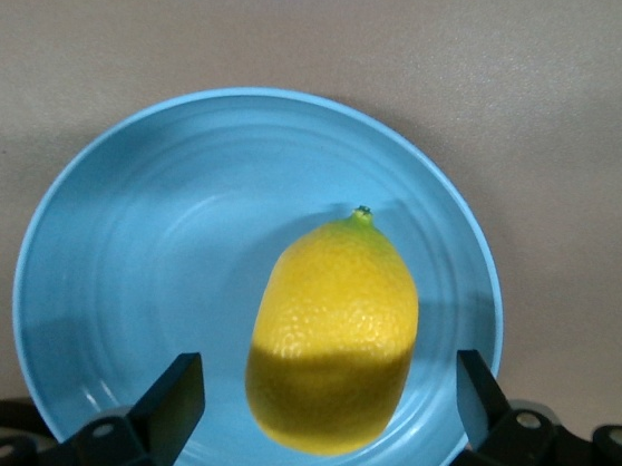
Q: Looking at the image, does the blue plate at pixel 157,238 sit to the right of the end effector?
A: No
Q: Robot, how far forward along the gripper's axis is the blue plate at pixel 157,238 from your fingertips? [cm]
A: 3.0
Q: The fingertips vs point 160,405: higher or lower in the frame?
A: Higher
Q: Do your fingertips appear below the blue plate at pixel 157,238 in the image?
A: Yes
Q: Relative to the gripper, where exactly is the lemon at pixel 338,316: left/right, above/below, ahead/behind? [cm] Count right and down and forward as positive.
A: 0.4, -2.5, -2.3
